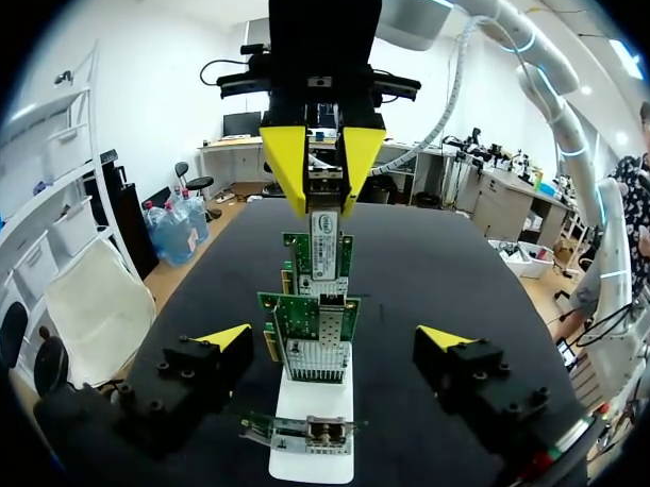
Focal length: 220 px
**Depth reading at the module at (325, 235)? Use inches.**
4.8 inches.

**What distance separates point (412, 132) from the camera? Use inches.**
98.1 inches.

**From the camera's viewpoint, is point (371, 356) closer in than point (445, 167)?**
Yes.

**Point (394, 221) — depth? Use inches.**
22.0 inches.

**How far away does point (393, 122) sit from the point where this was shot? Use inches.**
97.4 inches.

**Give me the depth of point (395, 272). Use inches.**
15.3 inches.

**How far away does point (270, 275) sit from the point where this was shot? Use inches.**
14.7 inches.

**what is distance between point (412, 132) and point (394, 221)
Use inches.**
100.8 inches.

